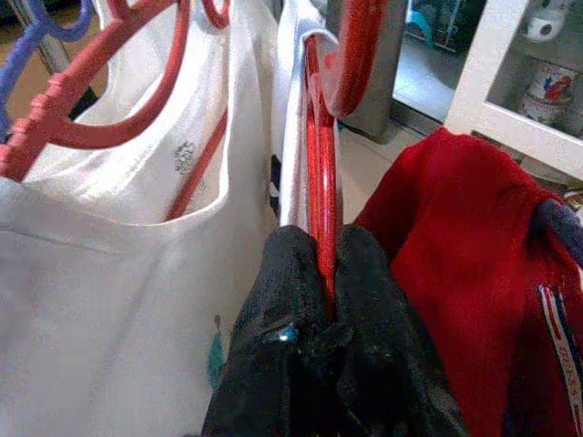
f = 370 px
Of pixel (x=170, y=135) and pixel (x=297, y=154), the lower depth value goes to pixel (x=297, y=154).
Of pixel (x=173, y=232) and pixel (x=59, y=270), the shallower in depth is pixel (x=59, y=270).
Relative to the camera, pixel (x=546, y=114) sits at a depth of 0.90 m.
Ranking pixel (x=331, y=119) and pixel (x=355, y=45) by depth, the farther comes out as pixel (x=331, y=119).
